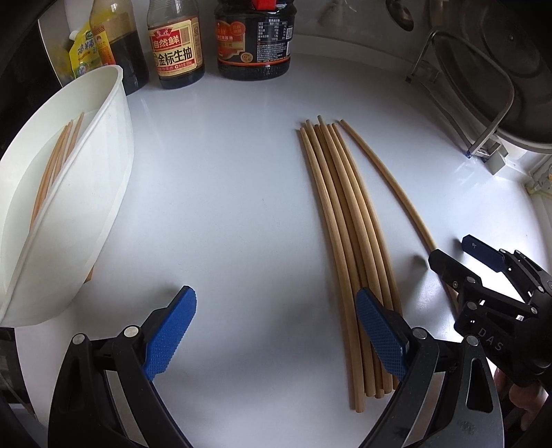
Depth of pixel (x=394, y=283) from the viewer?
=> 13.0 cm or so.
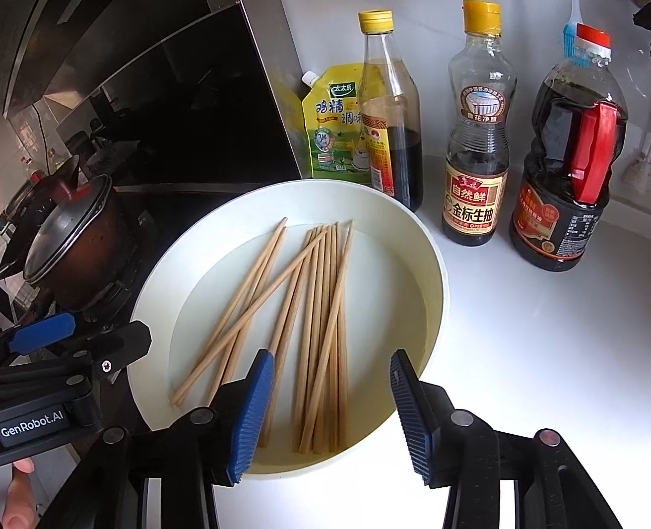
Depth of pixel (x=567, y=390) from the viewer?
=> 19.3 cm or so.
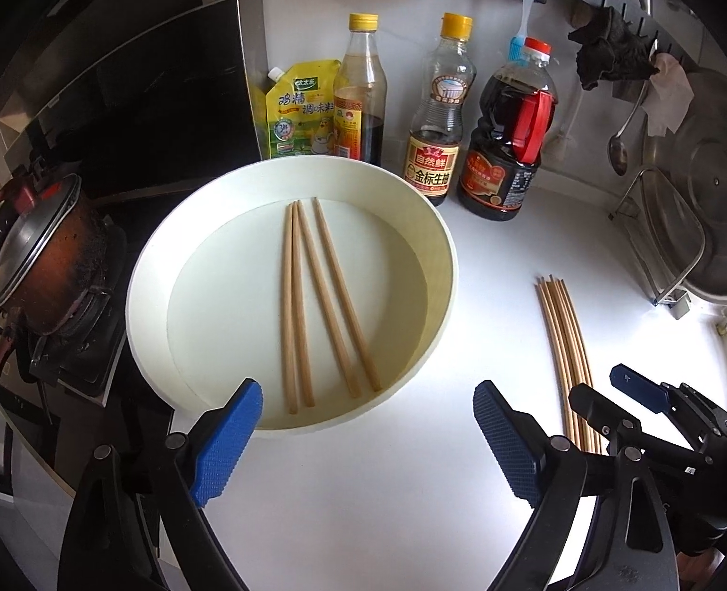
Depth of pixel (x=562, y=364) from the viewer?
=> 24.7 cm or so.
